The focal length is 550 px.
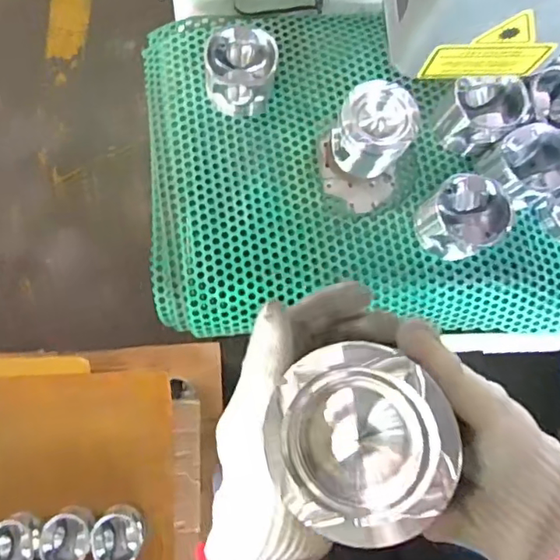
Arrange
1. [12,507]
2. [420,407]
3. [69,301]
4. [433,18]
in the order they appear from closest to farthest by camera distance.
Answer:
[420,407] < [433,18] < [12,507] < [69,301]

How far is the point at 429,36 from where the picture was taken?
0.989 feet

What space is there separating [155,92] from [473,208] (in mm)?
389

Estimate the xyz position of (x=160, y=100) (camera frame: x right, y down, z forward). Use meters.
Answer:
(-0.145, -0.218, 0.633)

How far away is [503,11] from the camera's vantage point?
279 mm

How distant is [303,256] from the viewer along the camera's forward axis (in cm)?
61.4

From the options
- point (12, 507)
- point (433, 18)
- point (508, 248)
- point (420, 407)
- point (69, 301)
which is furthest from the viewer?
point (69, 301)

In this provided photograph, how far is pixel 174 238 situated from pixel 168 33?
271 mm

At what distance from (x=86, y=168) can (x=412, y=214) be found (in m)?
0.974

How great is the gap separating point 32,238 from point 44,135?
281 millimetres

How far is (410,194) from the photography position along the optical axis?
646 millimetres

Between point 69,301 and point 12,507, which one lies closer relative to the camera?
point 12,507

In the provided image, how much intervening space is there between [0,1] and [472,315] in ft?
4.818

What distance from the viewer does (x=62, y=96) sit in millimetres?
1380

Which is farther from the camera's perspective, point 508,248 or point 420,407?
point 508,248

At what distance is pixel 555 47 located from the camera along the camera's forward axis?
1.035 ft

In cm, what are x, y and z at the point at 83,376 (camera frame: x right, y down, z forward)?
(-36.5, 16.9, 101.8)

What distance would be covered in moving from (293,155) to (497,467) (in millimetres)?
427

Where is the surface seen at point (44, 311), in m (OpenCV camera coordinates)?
(-0.539, 0.062, 1.237)

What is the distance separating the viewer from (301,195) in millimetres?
625

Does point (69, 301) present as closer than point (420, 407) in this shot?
No

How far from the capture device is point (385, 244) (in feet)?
2.054

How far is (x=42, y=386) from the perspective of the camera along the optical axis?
3.201 feet
